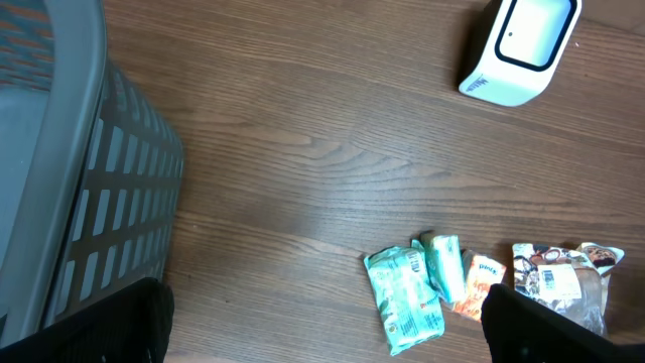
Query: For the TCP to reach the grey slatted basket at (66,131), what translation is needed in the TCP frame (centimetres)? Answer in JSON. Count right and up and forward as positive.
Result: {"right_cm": -9.6, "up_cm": 3.6, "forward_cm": 4.6}
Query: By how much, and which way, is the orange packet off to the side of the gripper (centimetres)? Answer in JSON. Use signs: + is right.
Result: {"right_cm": 19.5}
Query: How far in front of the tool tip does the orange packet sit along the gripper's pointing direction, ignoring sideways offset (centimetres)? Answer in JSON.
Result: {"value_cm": 23.7}
